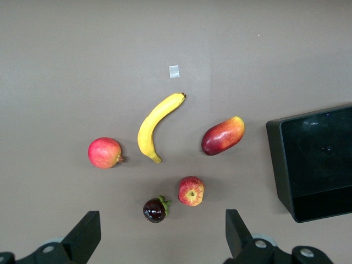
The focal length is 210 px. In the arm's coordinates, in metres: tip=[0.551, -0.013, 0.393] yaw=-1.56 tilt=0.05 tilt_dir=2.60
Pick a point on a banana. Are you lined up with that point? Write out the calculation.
Banana: pixel (147, 128)
Where the gripper would land: (177, 138)
Error right in the image: about -0.073 m
Error up in the image: about 0.030 m
Image right, in the arm's axes = (cos(yaw), sin(yaw)) = (cos(-1.56), sin(-1.56)) = (0.011, -1.000)
Image up, in the arm's axes = (-sin(yaw), cos(yaw)) = (1.000, 0.011)
Move = error right * image right + error up * image up = -0.073 * (0.011, -1.000) + 0.030 * (1.000, 0.011) = (0.029, 0.073) m
Target = tip + move = (0.551, -0.013) + (0.029, 0.073) = (0.580, 0.060) m
Distance to move = sqrt(0.029^2 + 0.073^2) = 0.079 m
Lined up (within 0.02 m)? 0.079 >= 0.02, so no
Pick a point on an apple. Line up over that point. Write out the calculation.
Apple: pixel (191, 191)
Where the gripper would land: (177, 138)
Error right in the image: about 0.032 m
Error up in the image: about -0.119 m
Image right, in the arm's axes = (cos(yaw), sin(yaw)) = (cos(-1.56), sin(-1.56)) = (0.011, -1.000)
Image up, in the arm's axes = (-sin(yaw), cos(yaw)) = (1.000, 0.011)
Move = error right * image right + error up * image up = 0.032 * (0.011, -1.000) + (-0.119) * (1.000, 0.011) = (-0.119, -0.033) m
Target = tip + move = (0.551, -0.013) + (-0.119, -0.033) = (0.432, -0.046) m
Distance to move = sqrt((-0.119)^2 + (-0.033)^2) = 0.123 m
Lined up already (within 0.02 m)? 0.123 >= 0.02, so no
